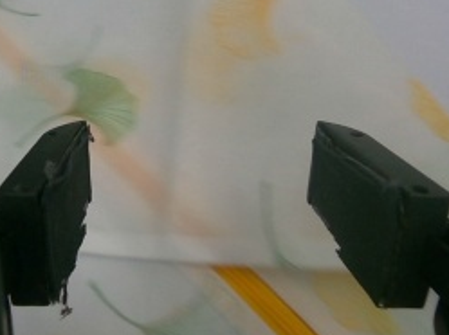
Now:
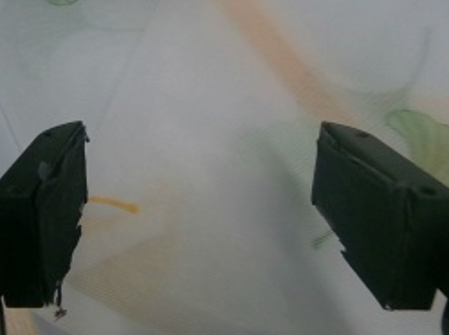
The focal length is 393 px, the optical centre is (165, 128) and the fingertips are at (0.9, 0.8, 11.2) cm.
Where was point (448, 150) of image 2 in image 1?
[98, 85]
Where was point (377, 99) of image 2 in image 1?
[64, 68]
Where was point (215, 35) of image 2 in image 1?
out of view
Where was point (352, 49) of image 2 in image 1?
[54, 45]
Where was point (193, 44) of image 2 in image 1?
out of view
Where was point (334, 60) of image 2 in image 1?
[43, 52]
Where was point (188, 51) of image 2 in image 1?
out of view
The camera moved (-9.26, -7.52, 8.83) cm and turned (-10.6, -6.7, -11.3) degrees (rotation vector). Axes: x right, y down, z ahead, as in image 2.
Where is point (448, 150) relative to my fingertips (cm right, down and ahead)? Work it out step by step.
Match in image 1: (98, 85)
Lens distortion: small
With the camera's turn undone = (98, 85) rotated by (10.6, 6.7, 11.3) degrees = (160, 2)
Disparity in x = 160 - 448 = -288 px
Pixels from centre = 160 - 165 = -5 px
Depth = (focal length · move right - pixels from centre · move ahead) / disparity = (393 · (-9.26) - (-5) · 8.83) / (-288) = (-3639.18 - (-44.15)) / (-288) = -3595.03 / (-288) = 12.5 cm
Right of the camera = (x - centre x) · depth / focal length = (448 - 165) · 12.5 / 393 = 9.0 cm
Down from the camera = (y - centre y) · depth / focal length = (150 - 128) · 12.5 / 393 = 0.7 cm
Offset = (right, down, depth) - fingertips = (9.0, 0.7, 12.5) - (0.9, 0.8, 11.2) = (8.1, -0.1, 1.3) cm
If I closed now, would that point be between the fingertips? no
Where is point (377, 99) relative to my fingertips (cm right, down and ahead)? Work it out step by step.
Match in image 1: (64, 68)
Lens distortion: small
With the camera's turn undone = (64, 68) rotated by (10.6, 6.7, 11.3) degrees = (129, -22)
Disparity in x = 129 - 377 = -248 px
Pixels from centre = 129 - 165 = -36 px
Depth = (focal length · move right - pixels from centre · move ahead) / disparity = (393 · (-9.26) - (-36) · 8.83) / (-248) = (-3639.18 - (-317.88)) / (-248) = -3321.3 / (-248) = 13.4 cm
Right of the camera = (x - centre x) · depth / focal length = (377 - 165) · 13.4 / 393 = 7.2 cm
Down from the camera = (y - centre y) · depth / focal length = (99 - 128) · 13.4 / 393 = -1.0 cm
Offset = (right, down, depth) - fingertips = (7.2, -1.0, 13.4) - (0.9, 0.8, 11.2) = (6.3, -1.8, 2.2) cm
If I closed now, would that point be between the fingertips? no
